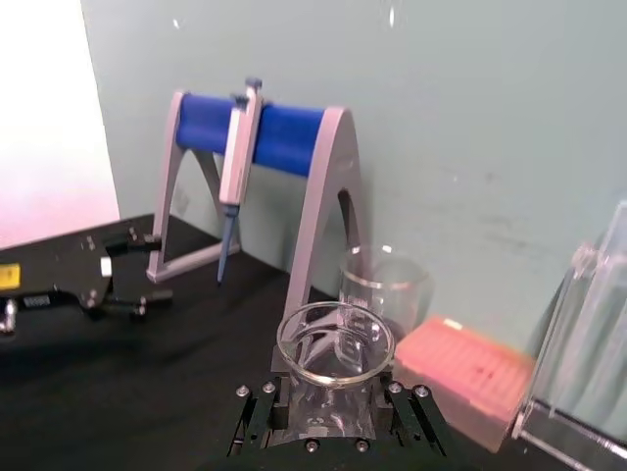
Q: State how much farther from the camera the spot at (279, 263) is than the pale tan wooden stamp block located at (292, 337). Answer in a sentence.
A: I can't tell, because I don't see any pale tan wooden stamp block.
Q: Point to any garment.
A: I can't see the garment here.
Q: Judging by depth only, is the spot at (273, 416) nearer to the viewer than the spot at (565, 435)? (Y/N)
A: Y
